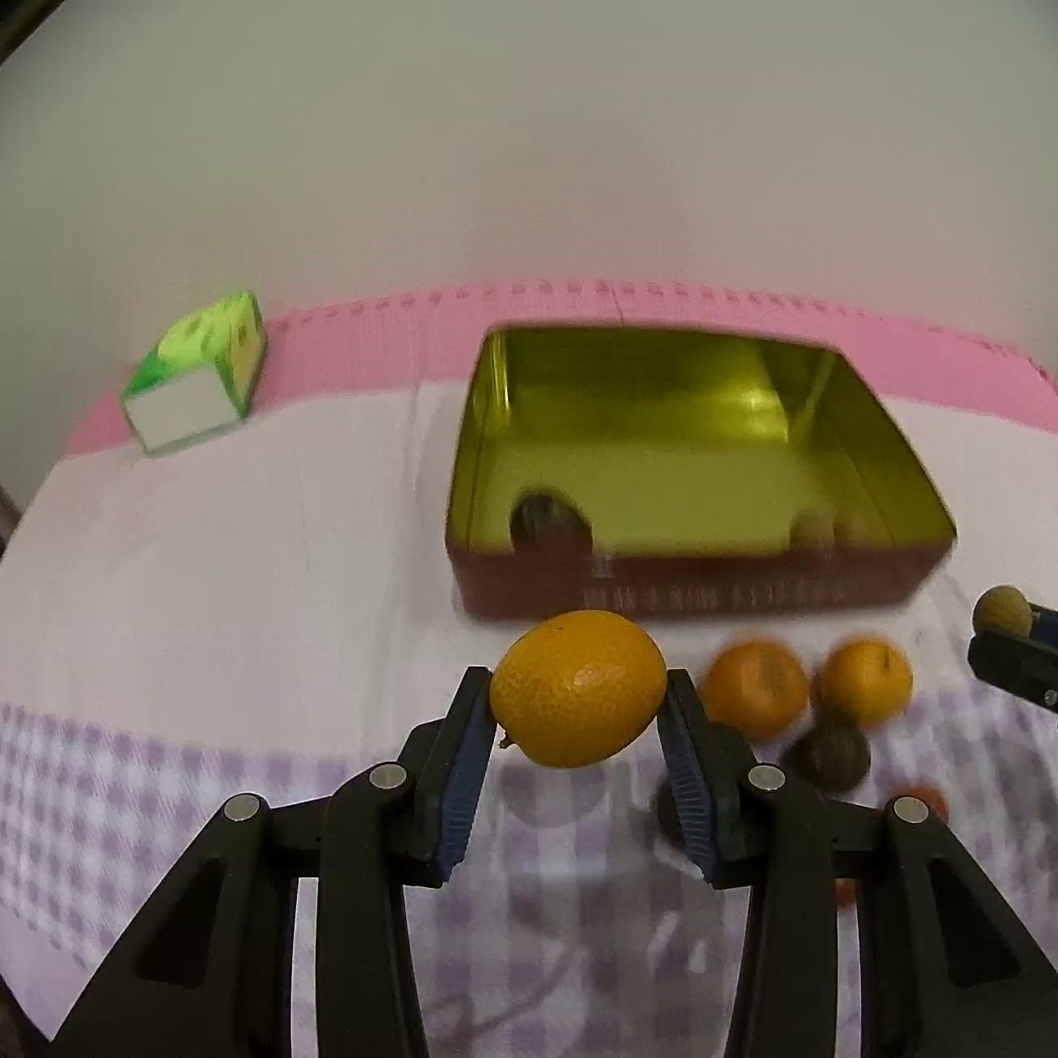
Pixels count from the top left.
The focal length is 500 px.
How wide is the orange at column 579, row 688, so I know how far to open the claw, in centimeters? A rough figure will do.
4cm
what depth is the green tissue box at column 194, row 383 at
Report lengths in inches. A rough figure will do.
10in
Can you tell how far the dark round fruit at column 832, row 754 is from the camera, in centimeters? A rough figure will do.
16cm
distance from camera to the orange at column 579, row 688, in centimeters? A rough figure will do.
10cm
